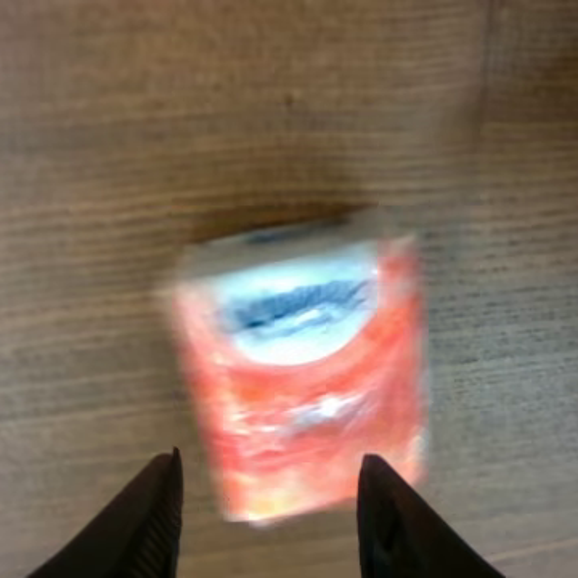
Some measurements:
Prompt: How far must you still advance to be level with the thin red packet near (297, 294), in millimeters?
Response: Around 34 mm to go.

